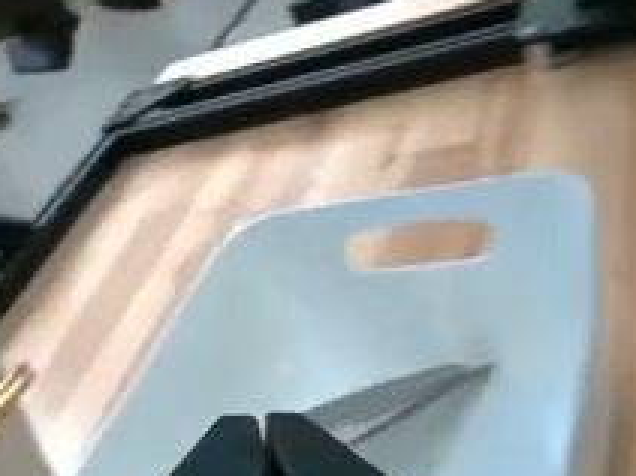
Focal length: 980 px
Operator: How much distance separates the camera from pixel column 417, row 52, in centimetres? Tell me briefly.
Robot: Pixel column 417, row 52 sits 66.8 cm from the camera.
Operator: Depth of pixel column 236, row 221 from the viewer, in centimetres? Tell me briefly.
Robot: The distance between the lens and pixel column 236, row 221 is 58.9 cm.
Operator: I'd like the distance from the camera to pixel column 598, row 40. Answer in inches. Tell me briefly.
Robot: Pixel column 598, row 40 has a depth from the camera of 23.6 in.
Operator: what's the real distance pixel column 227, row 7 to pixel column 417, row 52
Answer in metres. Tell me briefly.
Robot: The distance separating pixel column 227, row 7 and pixel column 417, row 52 is roughly 3.810 m.
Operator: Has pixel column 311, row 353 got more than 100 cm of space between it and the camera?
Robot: nope
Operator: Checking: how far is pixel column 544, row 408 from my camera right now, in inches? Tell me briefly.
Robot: Relative to the camera, pixel column 544, row 408 sits at a depth of 14.0 in.
